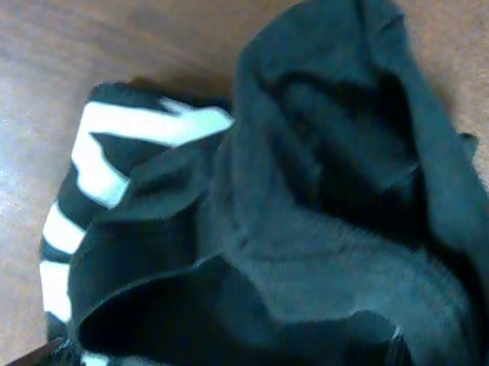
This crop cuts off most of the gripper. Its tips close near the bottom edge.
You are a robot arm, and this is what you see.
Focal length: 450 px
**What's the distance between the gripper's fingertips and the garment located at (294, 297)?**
Measured at the fingertips, my distance to the garment located at (294, 297) is 46 mm.

